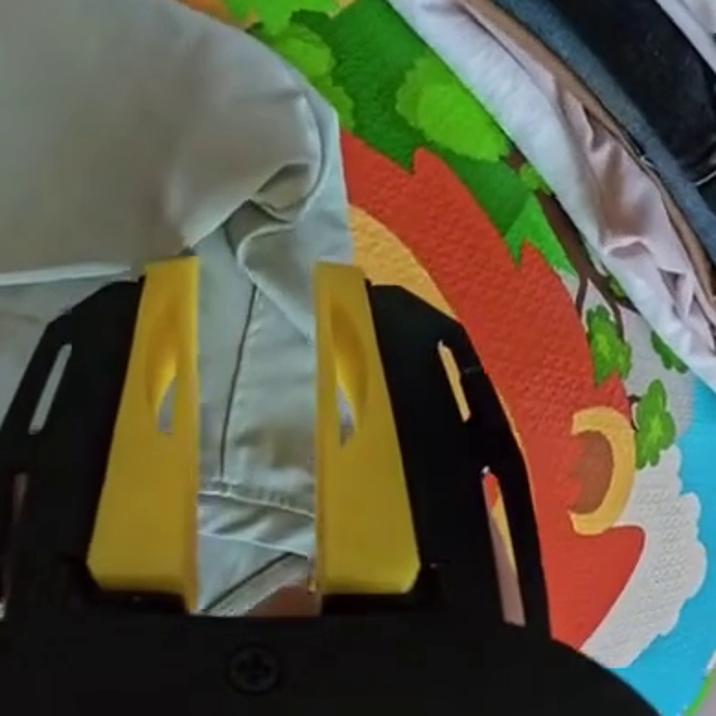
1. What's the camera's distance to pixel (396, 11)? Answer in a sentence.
Looking through the camera, pixel (396, 11) is about 31.2 centimeters away.
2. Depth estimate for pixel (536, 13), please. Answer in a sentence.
Pixel (536, 13) has a depth from the camera of 26.6 centimeters.
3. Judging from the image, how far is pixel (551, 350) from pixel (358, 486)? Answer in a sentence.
In the real scene, pixel (551, 350) and pixel (358, 486) are separated by 29.3 centimeters, point to point.
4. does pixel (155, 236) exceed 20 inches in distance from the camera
no
